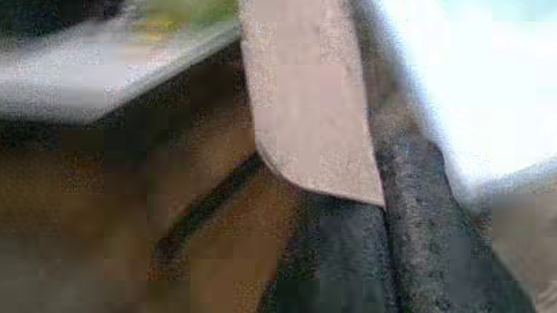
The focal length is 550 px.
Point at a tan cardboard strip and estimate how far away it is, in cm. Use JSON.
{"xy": [293, 49], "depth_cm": 9.3}
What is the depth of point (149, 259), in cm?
92.0
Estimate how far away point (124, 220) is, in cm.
84.7
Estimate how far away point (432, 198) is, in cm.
7.5
